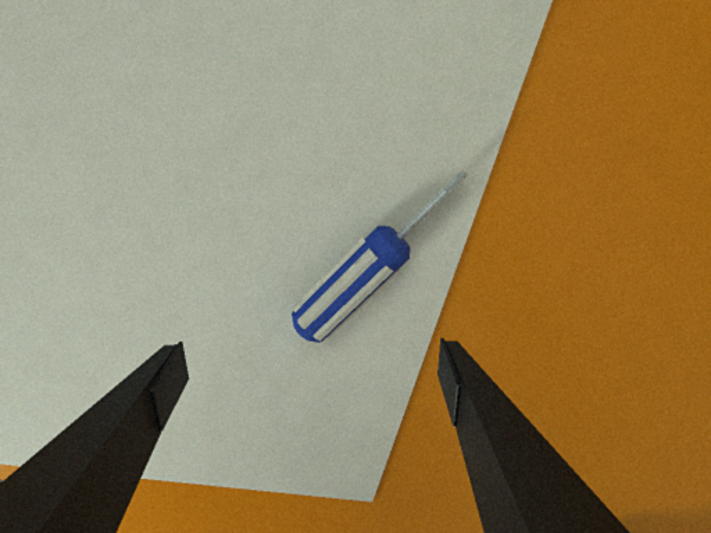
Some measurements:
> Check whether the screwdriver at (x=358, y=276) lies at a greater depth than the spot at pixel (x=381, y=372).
no
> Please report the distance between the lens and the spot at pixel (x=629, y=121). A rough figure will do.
The camera is 18 cm from the spot at pixel (x=629, y=121).
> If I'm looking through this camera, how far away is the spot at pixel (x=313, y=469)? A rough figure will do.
I'd say 25 cm.
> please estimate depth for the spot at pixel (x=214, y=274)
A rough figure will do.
I'd say 19 cm.
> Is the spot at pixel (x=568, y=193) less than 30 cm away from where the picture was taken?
yes
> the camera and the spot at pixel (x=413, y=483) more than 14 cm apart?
yes
